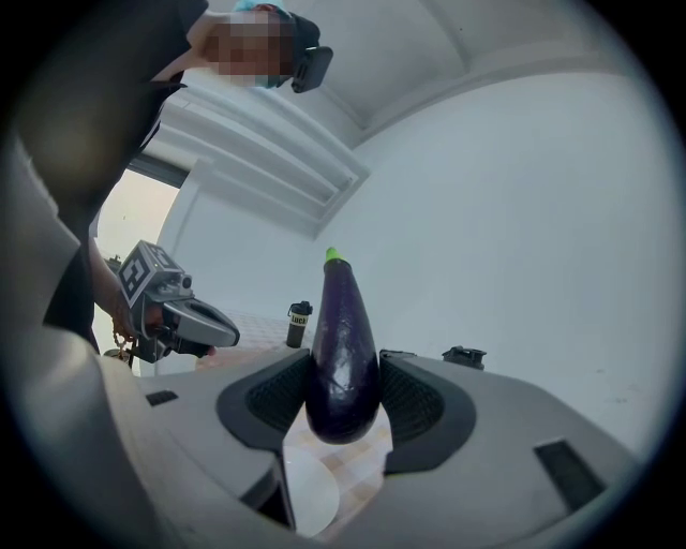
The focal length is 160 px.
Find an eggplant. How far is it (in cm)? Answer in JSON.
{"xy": [342, 344], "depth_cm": 10.2}
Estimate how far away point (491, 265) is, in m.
0.415
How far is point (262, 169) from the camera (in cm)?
106.4
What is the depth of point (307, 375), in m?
0.097
